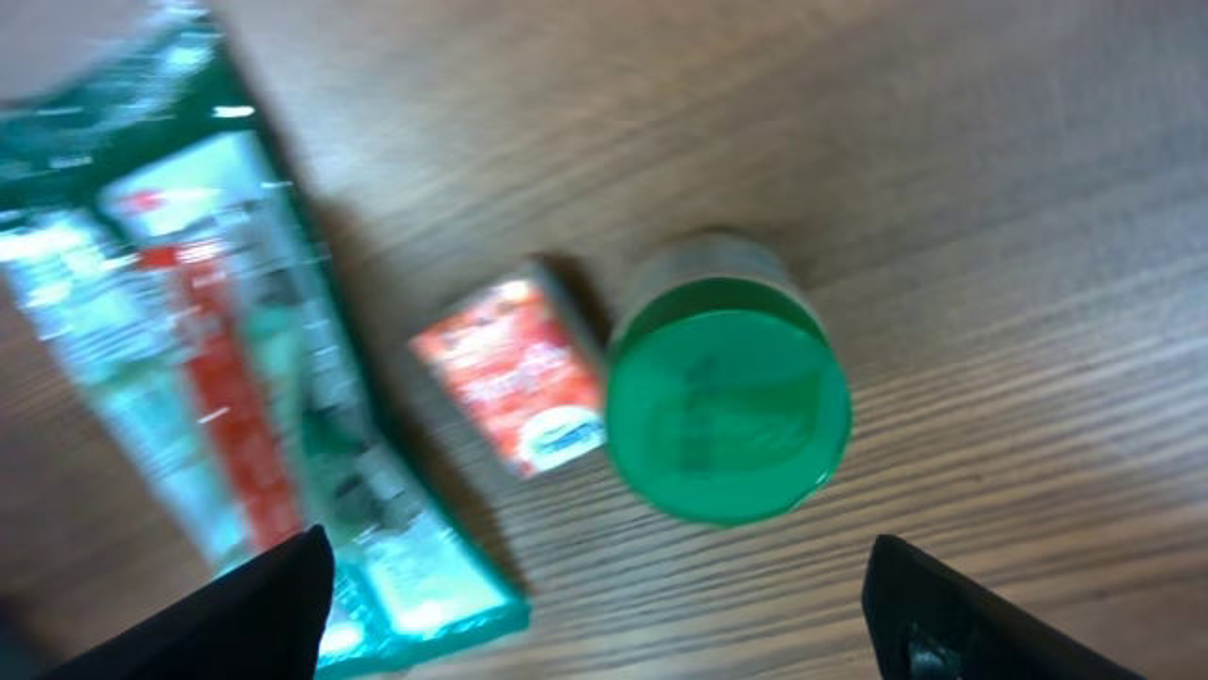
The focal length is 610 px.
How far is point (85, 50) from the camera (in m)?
0.227
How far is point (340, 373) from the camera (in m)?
0.249
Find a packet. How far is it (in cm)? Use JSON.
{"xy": [510, 352], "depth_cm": 22.2}
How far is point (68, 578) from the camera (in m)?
0.345
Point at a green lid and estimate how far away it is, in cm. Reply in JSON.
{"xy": [727, 386], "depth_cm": 15.5}
